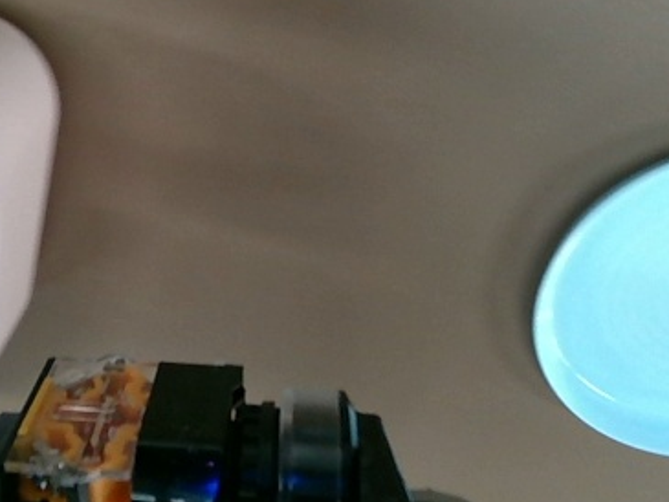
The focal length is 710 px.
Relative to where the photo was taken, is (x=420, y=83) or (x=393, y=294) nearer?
(x=420, y=83)

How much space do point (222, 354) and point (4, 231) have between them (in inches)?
7.28

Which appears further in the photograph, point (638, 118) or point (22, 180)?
point (638, 118)

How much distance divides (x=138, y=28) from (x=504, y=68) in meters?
0.175

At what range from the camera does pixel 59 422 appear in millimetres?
133

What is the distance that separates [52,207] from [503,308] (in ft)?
0.833

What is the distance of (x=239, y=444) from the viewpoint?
139 mm

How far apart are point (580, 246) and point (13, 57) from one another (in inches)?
11.25

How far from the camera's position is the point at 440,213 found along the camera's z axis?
0.376 m

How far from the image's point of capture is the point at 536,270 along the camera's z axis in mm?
391

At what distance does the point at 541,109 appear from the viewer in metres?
0.347

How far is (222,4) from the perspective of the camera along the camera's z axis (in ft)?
1.057

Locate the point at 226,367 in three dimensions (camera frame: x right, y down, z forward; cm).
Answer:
(-2.3, 2.5, 15.2)

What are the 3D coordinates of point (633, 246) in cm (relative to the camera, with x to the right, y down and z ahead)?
(14.7, -0.3, 37.6)

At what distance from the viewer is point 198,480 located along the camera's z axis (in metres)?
0.129

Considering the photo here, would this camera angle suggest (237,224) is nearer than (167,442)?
No

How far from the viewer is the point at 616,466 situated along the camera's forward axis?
45.8 centimetres
